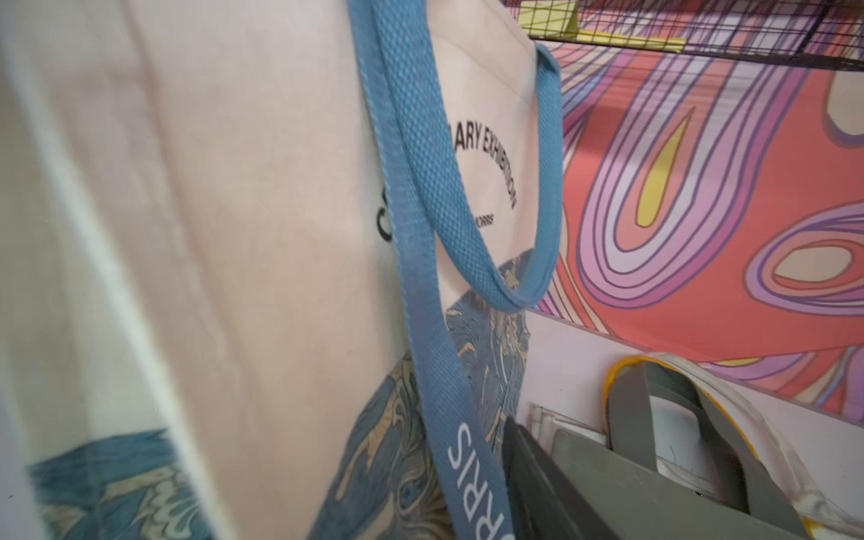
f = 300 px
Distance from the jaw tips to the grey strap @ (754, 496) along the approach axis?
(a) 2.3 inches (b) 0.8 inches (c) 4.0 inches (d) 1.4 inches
c
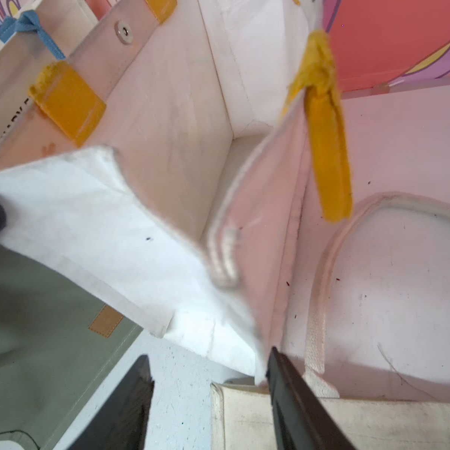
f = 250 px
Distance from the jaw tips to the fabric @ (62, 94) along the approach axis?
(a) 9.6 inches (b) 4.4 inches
b
